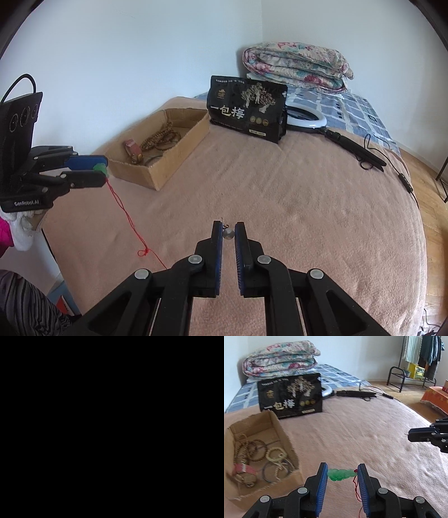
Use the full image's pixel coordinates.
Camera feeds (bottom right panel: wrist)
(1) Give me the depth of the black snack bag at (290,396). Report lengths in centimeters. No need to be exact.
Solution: 42 cm.
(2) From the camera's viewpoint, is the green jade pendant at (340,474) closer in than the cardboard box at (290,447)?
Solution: Yes.
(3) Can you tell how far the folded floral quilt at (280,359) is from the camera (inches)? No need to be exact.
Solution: 37 in.
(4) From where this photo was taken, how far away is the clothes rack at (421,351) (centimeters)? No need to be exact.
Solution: 161 cm.
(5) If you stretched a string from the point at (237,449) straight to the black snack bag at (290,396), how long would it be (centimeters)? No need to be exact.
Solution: 25 cm.
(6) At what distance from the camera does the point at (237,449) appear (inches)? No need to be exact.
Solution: 11 in.
